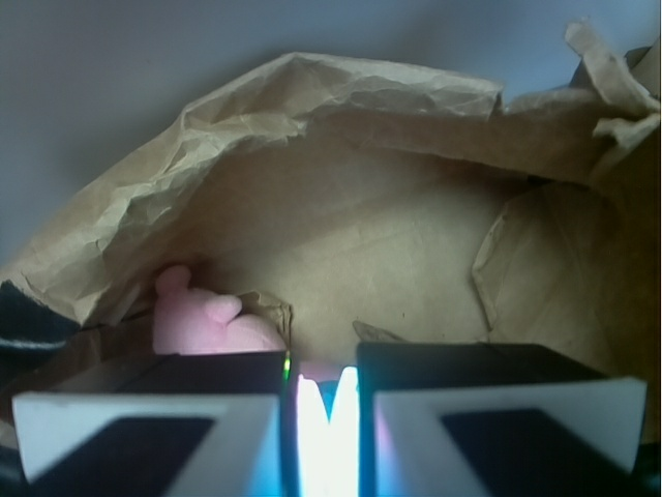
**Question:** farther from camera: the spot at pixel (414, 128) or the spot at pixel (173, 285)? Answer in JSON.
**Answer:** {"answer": "spot at pixel (173, 285)"}

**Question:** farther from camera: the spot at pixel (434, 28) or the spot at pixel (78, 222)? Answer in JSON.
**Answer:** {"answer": "spot at pixel (434, 28)"}

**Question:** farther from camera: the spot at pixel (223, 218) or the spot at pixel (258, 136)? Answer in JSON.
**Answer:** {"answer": "spot at pixel (223, 218)"}

